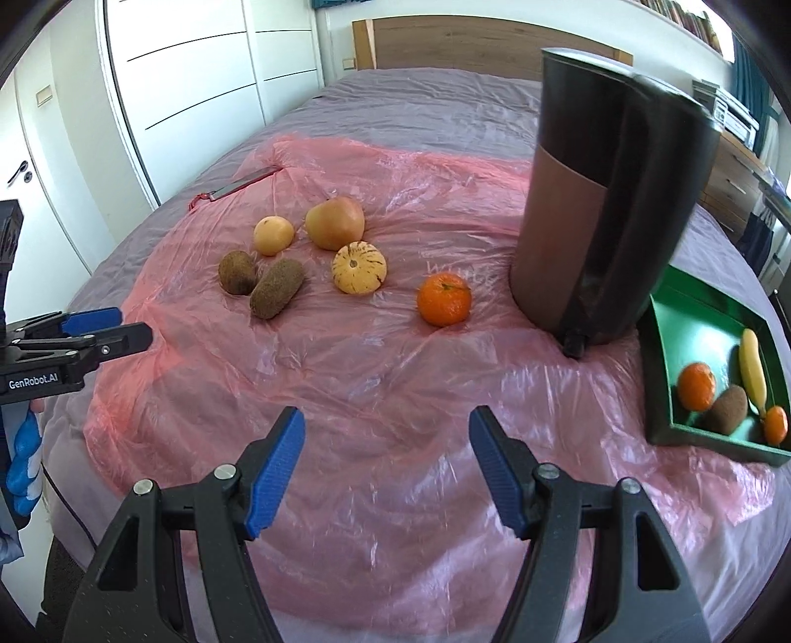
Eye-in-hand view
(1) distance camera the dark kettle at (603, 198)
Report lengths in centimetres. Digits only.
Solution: 14.1
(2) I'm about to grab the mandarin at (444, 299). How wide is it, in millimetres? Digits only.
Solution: 48
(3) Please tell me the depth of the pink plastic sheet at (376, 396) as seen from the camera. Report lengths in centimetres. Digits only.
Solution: 21.5
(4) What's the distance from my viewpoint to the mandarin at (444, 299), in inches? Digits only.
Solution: 9.8
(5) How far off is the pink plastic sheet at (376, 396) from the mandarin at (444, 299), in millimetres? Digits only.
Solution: 97
